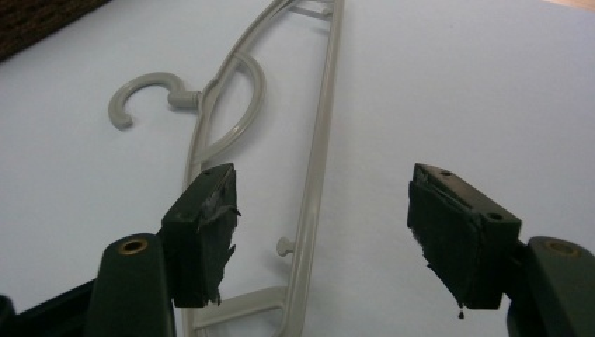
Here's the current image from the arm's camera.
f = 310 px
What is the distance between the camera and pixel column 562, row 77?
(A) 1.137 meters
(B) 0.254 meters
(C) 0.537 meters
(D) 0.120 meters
(B)
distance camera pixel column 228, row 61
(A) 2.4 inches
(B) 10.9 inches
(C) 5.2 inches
(B)
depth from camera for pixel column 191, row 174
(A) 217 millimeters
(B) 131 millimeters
(A)
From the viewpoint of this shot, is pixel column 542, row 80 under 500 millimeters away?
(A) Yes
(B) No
(A)
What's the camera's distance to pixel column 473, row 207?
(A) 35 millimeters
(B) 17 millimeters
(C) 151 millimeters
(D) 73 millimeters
(D)
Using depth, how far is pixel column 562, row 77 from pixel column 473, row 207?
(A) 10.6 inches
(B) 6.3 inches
(A)
